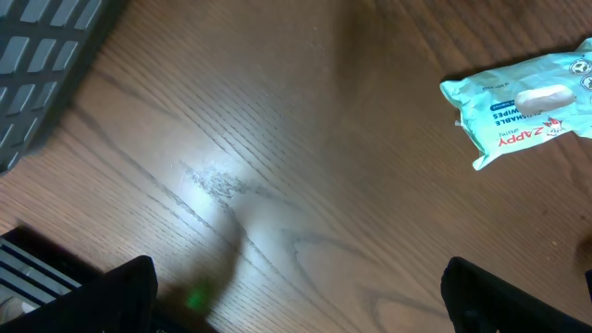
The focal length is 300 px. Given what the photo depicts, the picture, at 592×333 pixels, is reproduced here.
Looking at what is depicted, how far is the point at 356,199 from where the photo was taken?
0.984ft

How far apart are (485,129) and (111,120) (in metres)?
0.332

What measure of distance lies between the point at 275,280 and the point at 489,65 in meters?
0.297

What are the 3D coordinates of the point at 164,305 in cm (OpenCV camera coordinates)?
(-15.3, 15.8, 34.1)

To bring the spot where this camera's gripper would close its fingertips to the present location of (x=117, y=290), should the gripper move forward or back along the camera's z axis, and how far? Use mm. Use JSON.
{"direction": "back", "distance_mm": 19}

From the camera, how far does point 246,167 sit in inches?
11.55

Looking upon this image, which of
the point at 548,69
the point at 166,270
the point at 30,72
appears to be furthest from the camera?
the point at 166,270

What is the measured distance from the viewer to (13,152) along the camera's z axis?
252mm

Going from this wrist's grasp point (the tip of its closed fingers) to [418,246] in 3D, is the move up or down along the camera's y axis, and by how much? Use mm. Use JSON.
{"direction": "down", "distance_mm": 49}

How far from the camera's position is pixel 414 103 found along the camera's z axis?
273 millimetres

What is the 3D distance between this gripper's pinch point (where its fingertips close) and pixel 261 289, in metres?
0.260

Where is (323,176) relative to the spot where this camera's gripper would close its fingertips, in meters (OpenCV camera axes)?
(0.026, -0.025, 0.199)

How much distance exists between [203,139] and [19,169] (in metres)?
0.193

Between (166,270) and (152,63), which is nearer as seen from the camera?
(152,63)

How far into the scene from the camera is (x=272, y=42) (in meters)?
0.262

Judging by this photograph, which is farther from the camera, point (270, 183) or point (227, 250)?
point (227, 250)

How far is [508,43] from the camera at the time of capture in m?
0.258

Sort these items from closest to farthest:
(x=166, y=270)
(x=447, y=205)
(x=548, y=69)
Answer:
1. (x=548, y=69)
2. (x=447, y=205)
3. (x=166, y=270)

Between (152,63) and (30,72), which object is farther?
(152,63)

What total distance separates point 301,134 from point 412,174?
0.377 ft

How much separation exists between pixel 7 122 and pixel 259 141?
7.45 inches

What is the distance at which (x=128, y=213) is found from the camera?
1.015 feet

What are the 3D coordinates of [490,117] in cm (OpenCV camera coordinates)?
(15.5, -4.0, 24.0)

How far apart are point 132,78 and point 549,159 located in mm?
400

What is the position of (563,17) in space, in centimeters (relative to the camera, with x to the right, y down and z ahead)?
(22.5, -12.7, 25.2)

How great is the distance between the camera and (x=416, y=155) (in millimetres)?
287

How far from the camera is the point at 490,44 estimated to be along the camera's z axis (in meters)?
0.259
